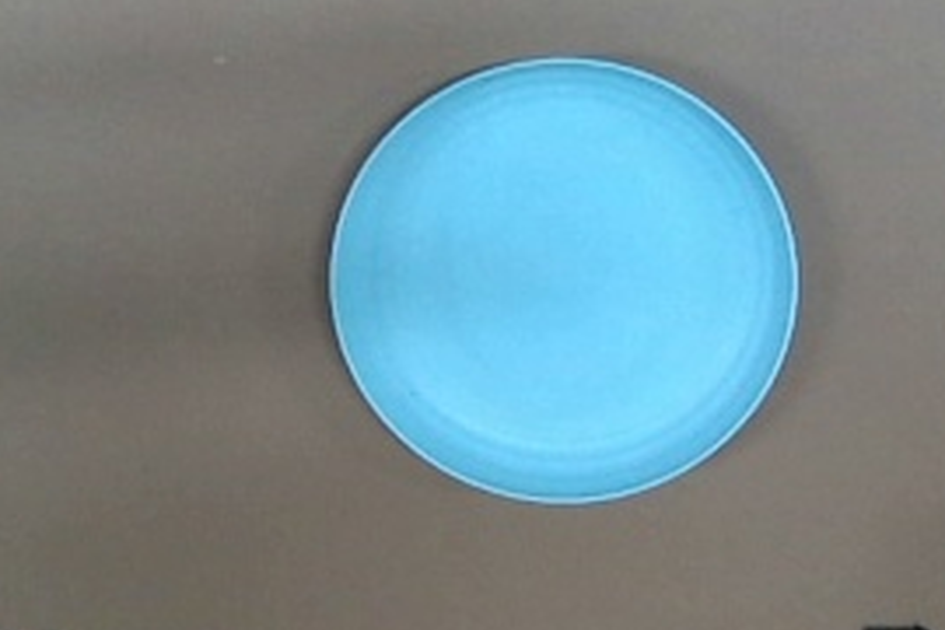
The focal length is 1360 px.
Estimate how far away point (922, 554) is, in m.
0.639
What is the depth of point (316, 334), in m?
0.621
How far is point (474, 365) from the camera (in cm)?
61.8
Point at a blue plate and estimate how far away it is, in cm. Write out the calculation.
Location: (561, 246)
Edge pixels: (404, 120), (723, 440)
Size in the image = sqrt((723 - 404)**2 + (440 - 120)**2) = 452 px
Physical size ~ 20.3 cm
Distance = focal length * physical size / size in the image = 1360 * 20.3 / 452 = 61.1 cm
